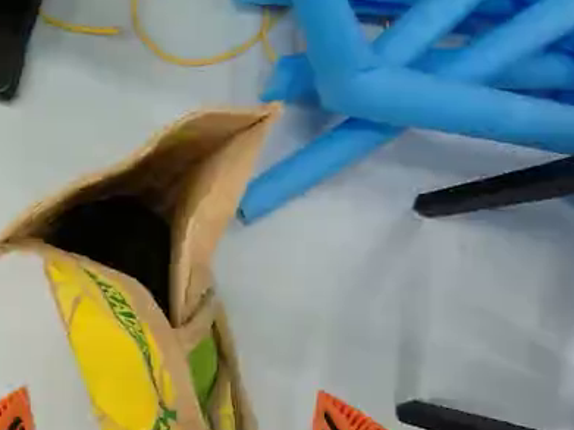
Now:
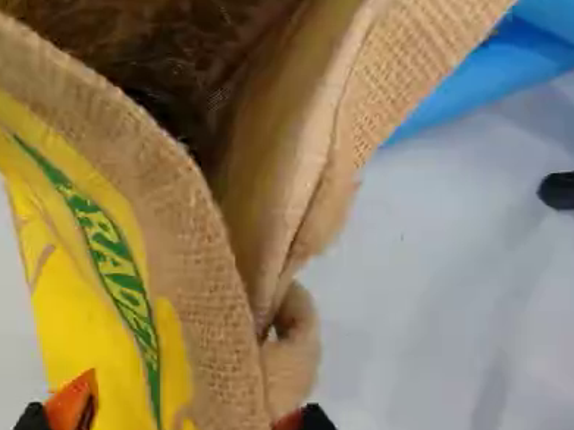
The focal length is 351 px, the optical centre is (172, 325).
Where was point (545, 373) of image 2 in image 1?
[448, 337]
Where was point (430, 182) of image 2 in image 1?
[330, 215]
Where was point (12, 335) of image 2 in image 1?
[59, 356]
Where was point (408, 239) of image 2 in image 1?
[321, 256]
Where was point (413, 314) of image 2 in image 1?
[334, 307]
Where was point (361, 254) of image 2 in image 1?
[289, 271]
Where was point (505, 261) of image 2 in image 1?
[397, 261]
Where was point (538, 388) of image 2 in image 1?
[444, 349]
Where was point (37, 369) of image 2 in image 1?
[78, 377]
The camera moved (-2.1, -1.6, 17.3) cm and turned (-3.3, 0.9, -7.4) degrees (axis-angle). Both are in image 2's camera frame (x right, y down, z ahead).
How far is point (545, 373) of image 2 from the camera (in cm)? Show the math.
Match in image 1: (448, 337)
Lens distortion: too large to triangulate
Estimated depth ≈ 45.3 cm
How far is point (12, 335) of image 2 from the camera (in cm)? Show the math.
Match in image 1: (59, 356)
Lens distortion: small
Corrected for the turn = (59, 356) rotated by (3.3, -0.9, 7.4) degrees = (51, 321)
Parallax in x = 51 - 12 = 39 px
Pixels from centre = 51 - 172 = -121 px
Depth = (focal length · move right - pixels from centre · move ahead) / parallax = (351 · (-2.1) - (-121) · 17.3) / 39 = (-737.1 - (-2093.3)) / 39 = 1356.2 / 39 = 34.8 cm
